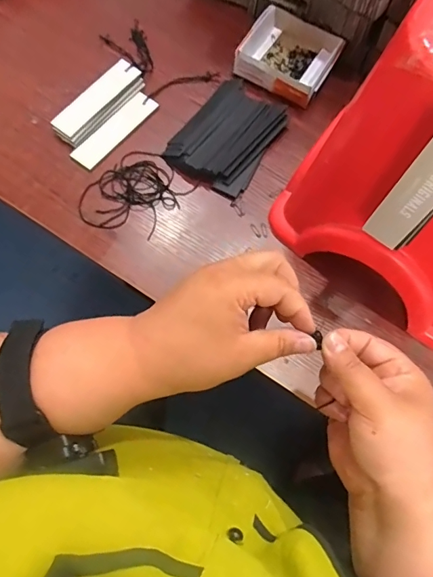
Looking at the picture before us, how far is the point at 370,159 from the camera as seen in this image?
39.1cm

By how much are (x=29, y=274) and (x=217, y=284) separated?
109.7 cm

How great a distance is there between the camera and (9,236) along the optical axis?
1217mm

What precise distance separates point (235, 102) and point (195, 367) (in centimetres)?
39.9

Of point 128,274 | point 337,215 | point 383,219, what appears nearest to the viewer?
point 383,219

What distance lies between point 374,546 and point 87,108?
0.538m

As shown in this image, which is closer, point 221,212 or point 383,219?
point 383,219

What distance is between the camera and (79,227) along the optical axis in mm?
493

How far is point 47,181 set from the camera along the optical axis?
514 millimetres

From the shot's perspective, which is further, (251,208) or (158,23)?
(158,23)

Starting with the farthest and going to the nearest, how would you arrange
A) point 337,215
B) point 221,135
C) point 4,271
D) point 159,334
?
point 4,271 → point 221,135 → point 337,215 → point 159,334

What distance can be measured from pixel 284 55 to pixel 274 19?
4.9 centimetres

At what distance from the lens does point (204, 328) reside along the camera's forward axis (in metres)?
0.264

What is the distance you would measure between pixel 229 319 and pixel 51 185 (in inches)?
13.56

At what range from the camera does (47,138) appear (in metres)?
0.543

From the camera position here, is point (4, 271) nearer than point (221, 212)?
No

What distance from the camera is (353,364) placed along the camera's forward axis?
278 millimetres

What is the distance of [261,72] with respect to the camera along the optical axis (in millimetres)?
585

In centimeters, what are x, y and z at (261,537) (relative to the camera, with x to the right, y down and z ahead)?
(3.1, 17.2, 28.6)

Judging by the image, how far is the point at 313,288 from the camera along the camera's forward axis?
0.484 meters

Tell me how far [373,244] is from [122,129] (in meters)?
0.329

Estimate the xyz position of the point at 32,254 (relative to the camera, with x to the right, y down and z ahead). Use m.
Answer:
(-0.513, -0.090, 1.215)

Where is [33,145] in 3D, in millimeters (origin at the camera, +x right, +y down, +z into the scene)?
(-220, -169, 537)
